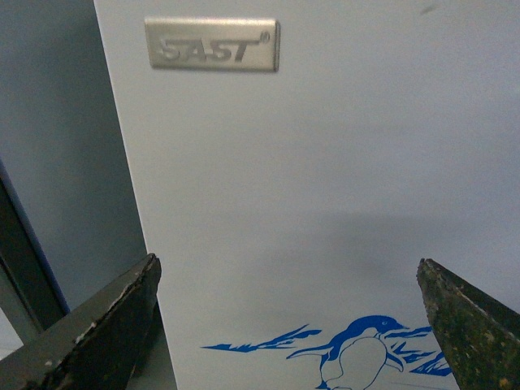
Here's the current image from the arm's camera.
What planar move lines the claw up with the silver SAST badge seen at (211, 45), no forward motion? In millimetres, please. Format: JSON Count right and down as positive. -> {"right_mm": -34, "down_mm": -55}
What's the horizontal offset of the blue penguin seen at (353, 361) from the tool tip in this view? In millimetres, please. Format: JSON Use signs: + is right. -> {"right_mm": 74}
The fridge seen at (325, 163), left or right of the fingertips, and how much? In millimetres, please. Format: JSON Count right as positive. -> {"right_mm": 31}
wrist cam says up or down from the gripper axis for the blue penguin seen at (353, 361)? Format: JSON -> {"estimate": "down"}
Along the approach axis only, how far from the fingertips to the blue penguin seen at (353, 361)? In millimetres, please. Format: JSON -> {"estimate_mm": 96}
